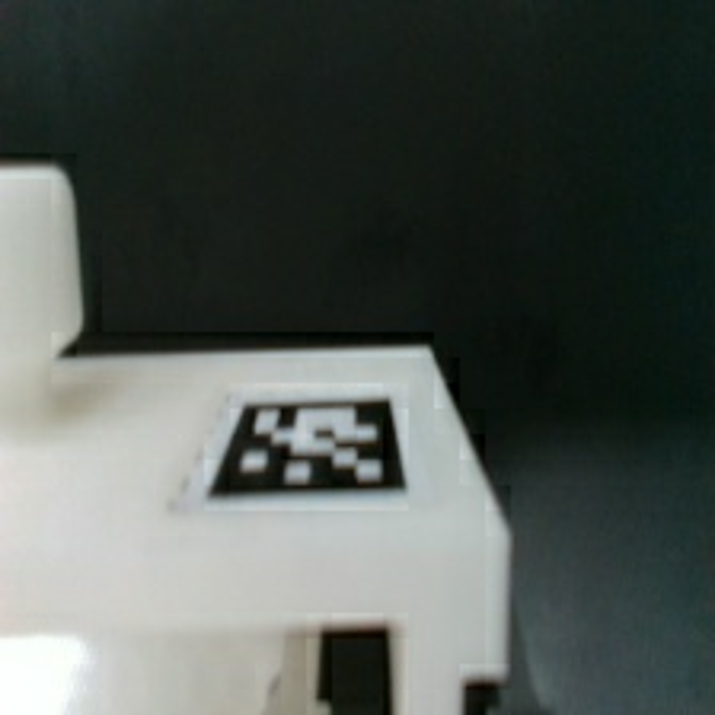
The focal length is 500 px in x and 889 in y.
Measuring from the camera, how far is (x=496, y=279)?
8.6 cm

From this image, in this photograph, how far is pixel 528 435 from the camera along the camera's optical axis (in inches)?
3.53

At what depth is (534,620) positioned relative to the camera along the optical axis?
0.094m

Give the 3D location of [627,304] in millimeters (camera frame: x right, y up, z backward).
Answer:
(45, 5, -87)

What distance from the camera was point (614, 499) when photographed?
0.091 m

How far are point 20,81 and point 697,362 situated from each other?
0.387 feet

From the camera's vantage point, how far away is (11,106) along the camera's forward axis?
84 millimetres

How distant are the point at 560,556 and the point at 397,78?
0.056 m

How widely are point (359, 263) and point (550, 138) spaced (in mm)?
34

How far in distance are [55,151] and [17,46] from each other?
1.1 centimetres

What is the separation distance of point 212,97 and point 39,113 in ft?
0.095

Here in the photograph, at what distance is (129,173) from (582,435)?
0.082 meters

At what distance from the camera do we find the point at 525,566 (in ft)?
0.304

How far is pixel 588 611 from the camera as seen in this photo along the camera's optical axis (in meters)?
0.093

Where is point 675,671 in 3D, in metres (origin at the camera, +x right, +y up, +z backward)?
(0.059, -0.034, -0.095)

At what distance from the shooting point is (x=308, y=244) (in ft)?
0.283

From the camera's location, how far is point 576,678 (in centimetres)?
9.5

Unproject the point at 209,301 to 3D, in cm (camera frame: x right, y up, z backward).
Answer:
(-2.7, 0.5, -8.8)
